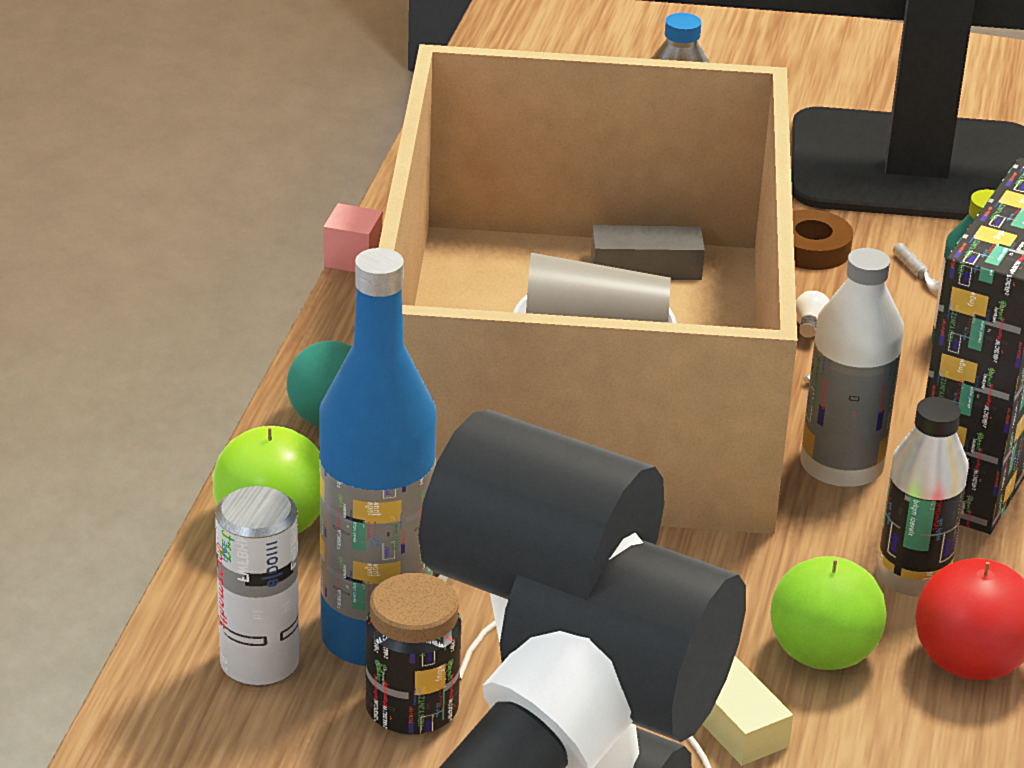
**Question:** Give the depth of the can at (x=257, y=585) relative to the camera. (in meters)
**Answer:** 1.74

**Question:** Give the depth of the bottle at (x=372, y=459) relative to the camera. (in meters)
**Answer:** 1.72

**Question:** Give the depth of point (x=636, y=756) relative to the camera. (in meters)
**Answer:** 1.49

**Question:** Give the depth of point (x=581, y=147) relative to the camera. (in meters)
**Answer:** 2.23

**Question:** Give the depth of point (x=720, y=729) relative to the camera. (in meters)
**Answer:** 1.76

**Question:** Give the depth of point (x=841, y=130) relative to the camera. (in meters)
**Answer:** 2.43

